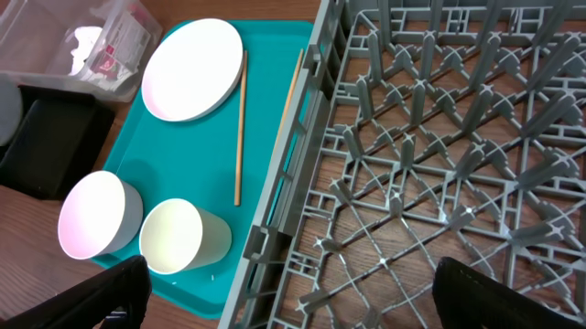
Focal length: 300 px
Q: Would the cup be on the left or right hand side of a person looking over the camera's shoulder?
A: left
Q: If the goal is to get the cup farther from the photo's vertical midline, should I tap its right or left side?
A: right
